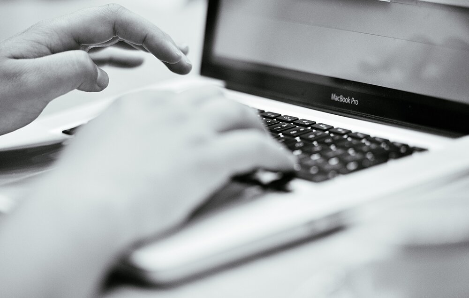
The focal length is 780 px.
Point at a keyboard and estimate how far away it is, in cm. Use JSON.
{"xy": [327, 146], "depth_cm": 49.9}
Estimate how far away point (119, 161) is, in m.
0.40
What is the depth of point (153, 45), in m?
0.62
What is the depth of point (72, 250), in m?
0.37
